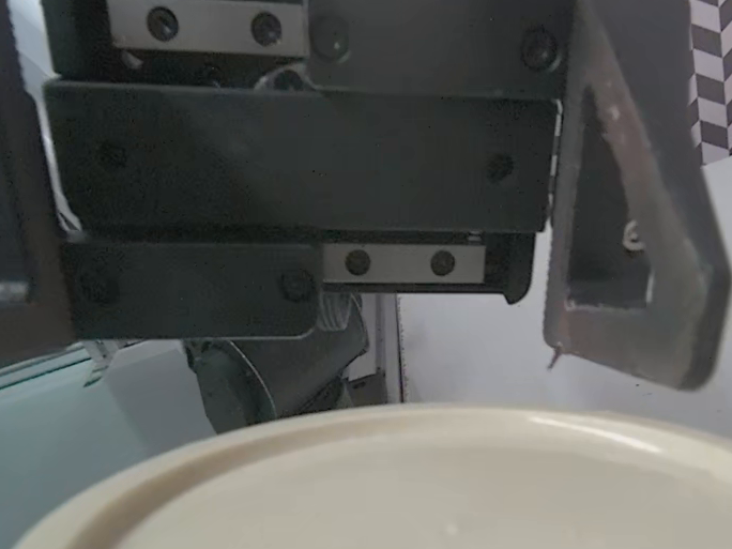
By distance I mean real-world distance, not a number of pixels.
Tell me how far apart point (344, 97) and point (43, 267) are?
0.07 metres

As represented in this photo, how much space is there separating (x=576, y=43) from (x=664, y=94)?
0.097ft

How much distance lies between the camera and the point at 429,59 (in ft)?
0.47

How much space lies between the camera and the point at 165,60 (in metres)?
0.16

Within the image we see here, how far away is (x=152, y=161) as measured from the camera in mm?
149

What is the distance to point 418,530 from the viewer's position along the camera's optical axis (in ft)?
0.22

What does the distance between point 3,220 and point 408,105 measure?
0.08m

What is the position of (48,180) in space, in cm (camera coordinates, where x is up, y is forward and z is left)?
(1.6, 14.6, 6.1)

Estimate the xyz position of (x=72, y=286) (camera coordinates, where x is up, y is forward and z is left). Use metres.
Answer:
(-0.003, 0.150, 0.059)

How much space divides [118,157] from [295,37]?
0.04m

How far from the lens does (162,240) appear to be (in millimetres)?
153

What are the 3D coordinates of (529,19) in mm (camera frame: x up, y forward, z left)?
(44, 139, -32)

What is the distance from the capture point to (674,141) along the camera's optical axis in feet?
0.32

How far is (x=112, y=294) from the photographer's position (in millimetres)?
152

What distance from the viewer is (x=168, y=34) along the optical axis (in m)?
0.15

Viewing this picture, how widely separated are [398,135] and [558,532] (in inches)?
3.85

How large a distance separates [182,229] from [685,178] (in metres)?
0.10

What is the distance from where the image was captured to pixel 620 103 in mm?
110
